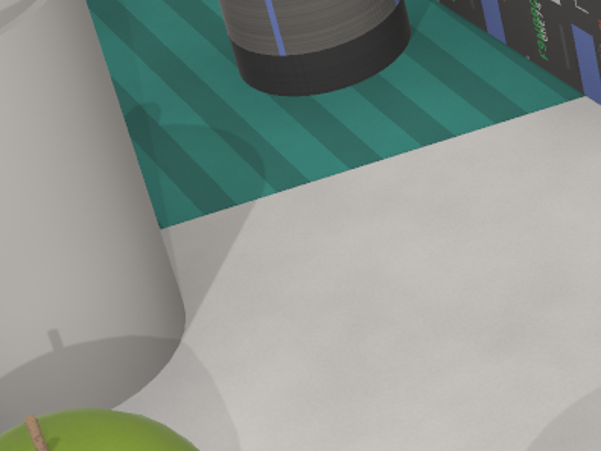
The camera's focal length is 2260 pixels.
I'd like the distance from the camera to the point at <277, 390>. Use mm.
579
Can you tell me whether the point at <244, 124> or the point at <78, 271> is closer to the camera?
point at <78, 271>
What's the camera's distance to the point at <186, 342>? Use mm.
605
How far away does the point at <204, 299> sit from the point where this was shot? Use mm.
619
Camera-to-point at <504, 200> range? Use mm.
625
